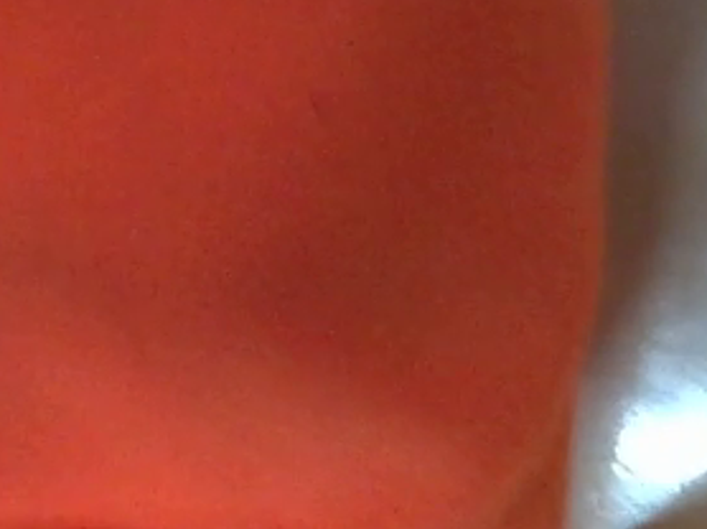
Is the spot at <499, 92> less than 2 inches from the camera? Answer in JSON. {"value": false}
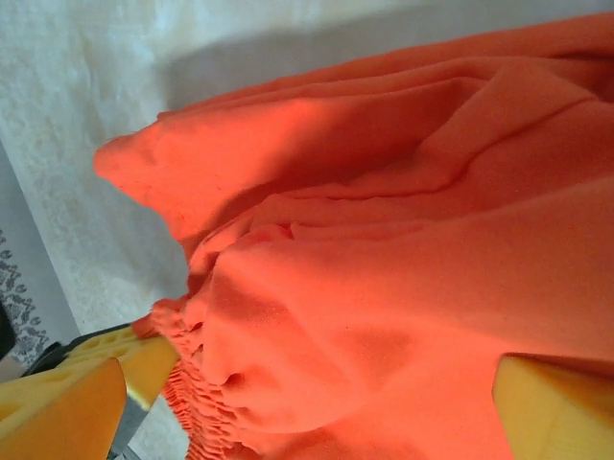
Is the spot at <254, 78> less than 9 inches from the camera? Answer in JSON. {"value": true}
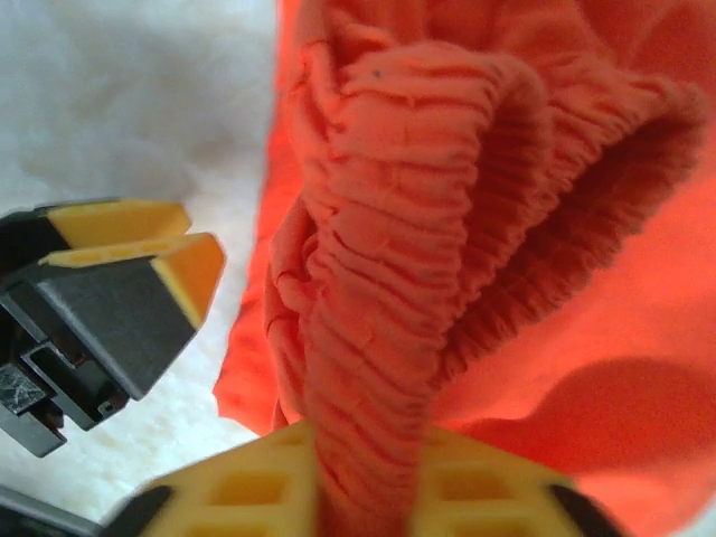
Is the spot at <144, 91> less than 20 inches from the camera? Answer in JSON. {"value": true}
